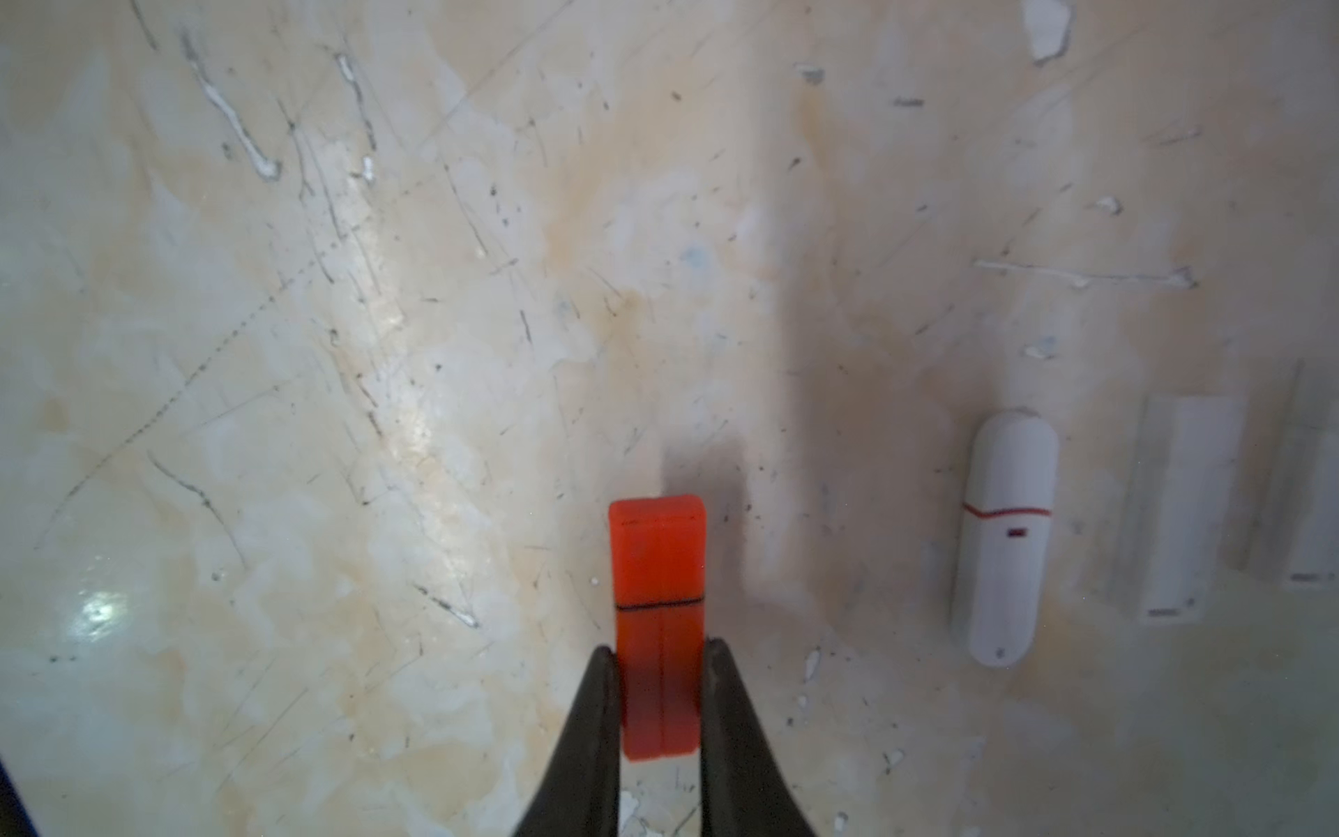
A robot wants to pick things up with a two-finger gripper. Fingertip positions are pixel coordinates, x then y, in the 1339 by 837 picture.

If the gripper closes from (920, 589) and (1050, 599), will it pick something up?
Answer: Yes

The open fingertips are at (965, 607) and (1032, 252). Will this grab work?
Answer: No

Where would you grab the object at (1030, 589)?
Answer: [[973, 690], [1022, 356]]

